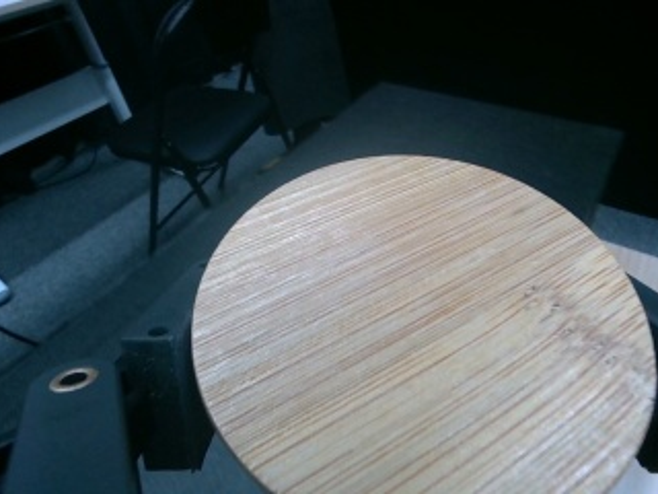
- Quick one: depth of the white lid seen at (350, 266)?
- no white lid in view
- Where in the image can you see a bamboo lid?
- (422, 326)
